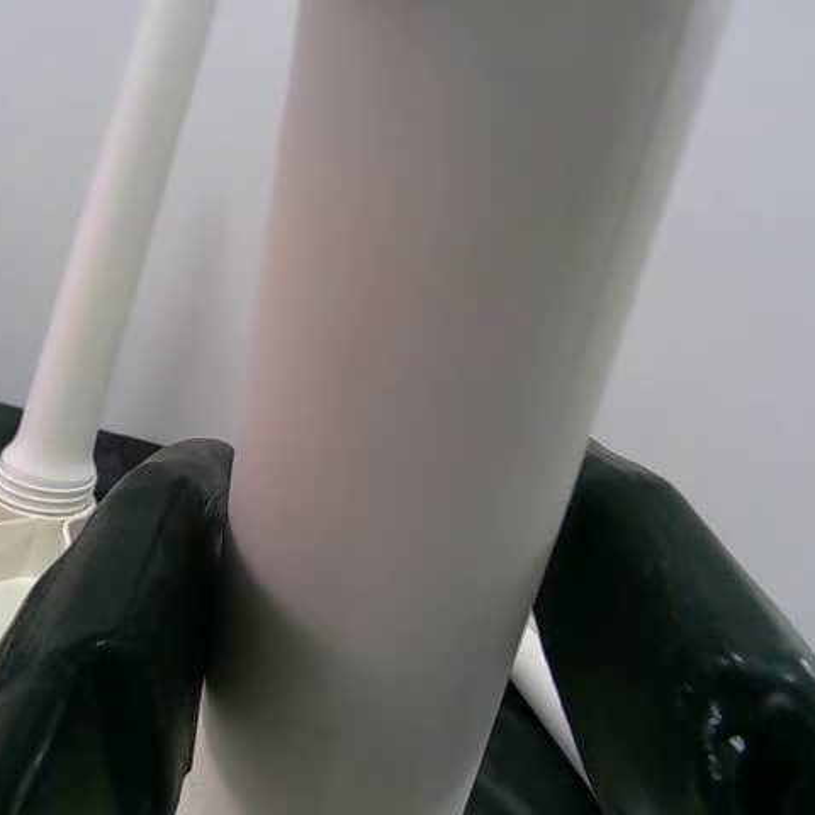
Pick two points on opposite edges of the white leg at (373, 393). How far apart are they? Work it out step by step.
Actual size ≈ 3.2 cm
Edges: (253, 376), (589, 424)
Size in the image = sqrt((589 - 253)^2 + (424 - 376)^2) = 339 px
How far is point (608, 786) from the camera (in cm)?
6.8
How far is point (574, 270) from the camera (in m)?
0.057
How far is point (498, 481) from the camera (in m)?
0.062
